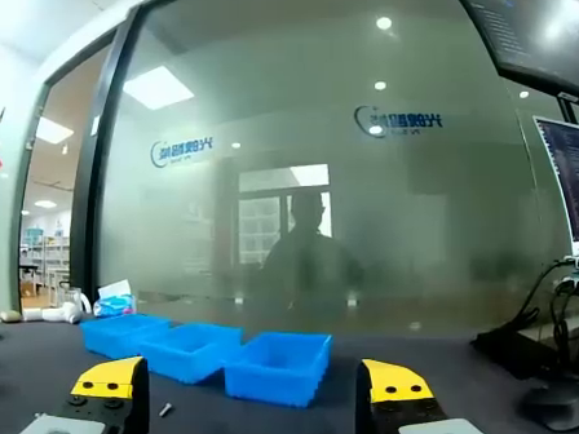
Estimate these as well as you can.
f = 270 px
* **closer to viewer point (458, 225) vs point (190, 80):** point (458, 225)
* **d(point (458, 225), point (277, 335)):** 482 mm
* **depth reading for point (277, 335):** 430 mm
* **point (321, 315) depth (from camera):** 620 mm
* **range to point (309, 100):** 717 mm
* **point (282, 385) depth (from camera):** 271 mm
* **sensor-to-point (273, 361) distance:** 412 mm
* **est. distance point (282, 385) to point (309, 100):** 688 mm
